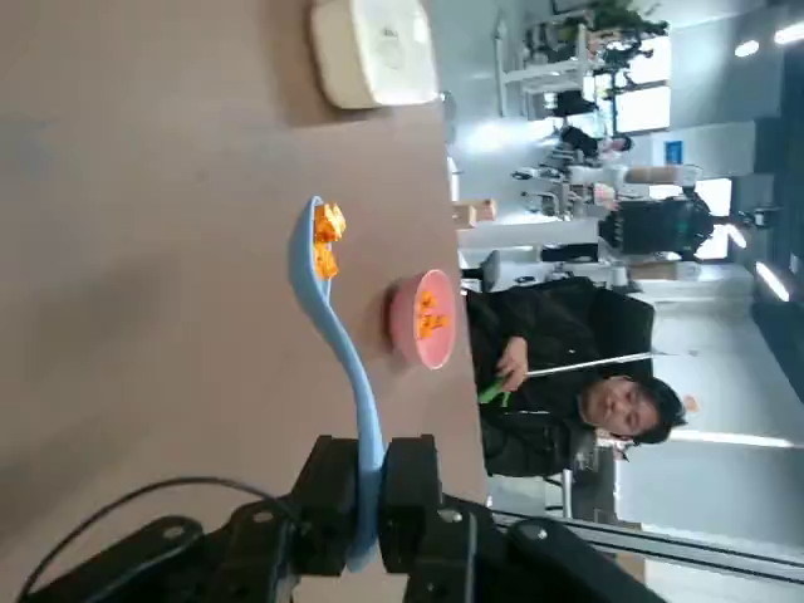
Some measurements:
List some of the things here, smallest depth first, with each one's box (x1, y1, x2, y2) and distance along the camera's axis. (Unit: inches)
white plastic container: [312, 0, 438, 109], 18.9 in
pink bowl: [389, 269, 456, 369], 27.4 in
orange food piece: [420, 290, 437, 310], 27.7 in
black office chair: [535, 279, 656, 518], 63.5 in

